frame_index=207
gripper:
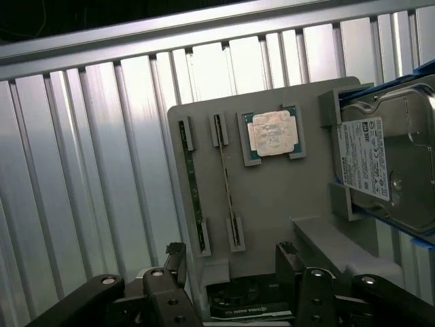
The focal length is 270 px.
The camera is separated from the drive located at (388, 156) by 185 mm.
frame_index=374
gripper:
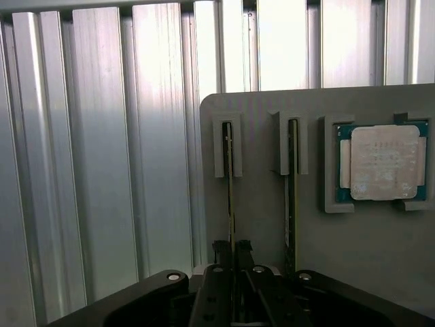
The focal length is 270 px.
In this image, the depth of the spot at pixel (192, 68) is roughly 174 mm.
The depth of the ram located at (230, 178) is 147 mm.
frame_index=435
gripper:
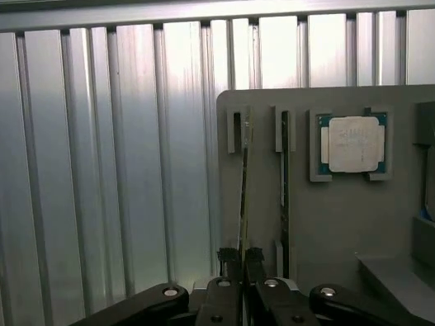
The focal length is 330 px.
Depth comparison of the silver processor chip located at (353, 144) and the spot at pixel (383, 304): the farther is the silver processor chip located at (353, 144).
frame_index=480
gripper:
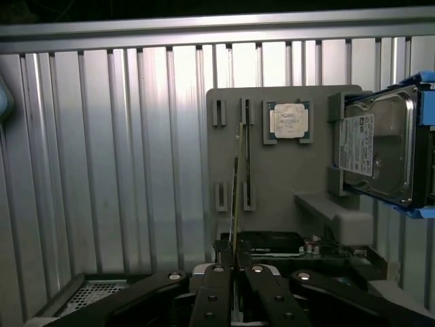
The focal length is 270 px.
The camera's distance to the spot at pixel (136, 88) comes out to 358 mm.
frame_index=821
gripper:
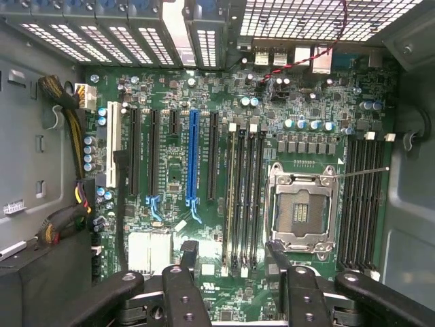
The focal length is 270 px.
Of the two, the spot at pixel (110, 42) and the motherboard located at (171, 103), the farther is the motherboard located at (171, 103).
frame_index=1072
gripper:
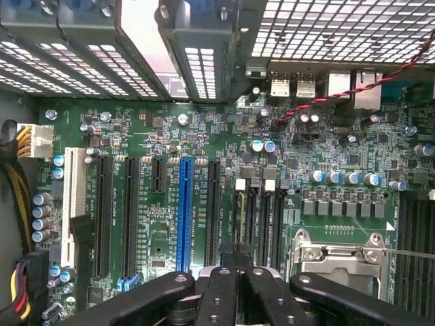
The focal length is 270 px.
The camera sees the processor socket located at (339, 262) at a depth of 196 mm.
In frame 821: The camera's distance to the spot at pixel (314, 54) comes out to 245 mm.
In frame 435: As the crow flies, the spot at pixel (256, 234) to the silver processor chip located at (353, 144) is 106 mm.
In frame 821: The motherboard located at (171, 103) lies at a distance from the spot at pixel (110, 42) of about 84 mm.
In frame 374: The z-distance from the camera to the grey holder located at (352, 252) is 171 mm.
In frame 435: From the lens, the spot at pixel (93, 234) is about 290 mm away.
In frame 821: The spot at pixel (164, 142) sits 281 mm from the camera.
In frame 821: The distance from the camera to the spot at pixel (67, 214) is 223 mm.
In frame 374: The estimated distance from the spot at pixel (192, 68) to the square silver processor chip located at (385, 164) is 131 mm.
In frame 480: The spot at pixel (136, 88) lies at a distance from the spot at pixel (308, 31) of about 241 mm.
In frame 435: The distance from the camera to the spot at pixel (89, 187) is 285 mm.
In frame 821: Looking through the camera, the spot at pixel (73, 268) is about 236 mm away.
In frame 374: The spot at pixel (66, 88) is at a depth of 177 mm.
